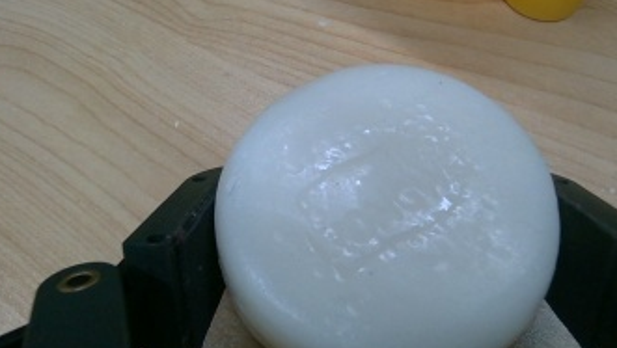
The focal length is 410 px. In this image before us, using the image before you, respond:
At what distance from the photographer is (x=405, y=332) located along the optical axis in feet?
0.198

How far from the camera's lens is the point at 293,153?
0.245ft

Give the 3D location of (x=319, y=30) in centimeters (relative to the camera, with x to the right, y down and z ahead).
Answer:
(0.4, -5.0, 14.2)

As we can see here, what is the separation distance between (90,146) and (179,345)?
8.1 cm

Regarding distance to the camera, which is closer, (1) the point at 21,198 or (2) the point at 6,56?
(1) the point at 21,198

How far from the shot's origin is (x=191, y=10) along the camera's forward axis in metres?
0.151

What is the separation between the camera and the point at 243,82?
133 mm

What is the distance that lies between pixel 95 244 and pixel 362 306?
8.1 cm

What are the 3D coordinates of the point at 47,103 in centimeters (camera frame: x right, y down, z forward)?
(-8.3, -2.3, 13.5)

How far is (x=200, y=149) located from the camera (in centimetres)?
12.3

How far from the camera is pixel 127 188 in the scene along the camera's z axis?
0.389 feet

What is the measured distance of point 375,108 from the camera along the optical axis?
3.01 inches

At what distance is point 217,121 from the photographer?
127 millimetres

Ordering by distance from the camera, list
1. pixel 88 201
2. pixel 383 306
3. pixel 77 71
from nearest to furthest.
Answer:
pixel 383 306 < pixel 88 201 < pixel 77 71

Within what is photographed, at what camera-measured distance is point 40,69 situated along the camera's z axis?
0.143 meters

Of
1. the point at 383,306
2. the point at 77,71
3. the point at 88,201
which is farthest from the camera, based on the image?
the point at 77,71

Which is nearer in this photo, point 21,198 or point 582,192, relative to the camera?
point 582,192

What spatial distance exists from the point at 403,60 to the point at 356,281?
92 mm

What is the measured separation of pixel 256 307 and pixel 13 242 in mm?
84

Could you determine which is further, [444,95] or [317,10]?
[317,10]

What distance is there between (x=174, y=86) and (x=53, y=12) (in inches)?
2.45

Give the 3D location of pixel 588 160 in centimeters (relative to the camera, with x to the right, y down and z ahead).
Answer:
(8.1, -0.4, 11.1)
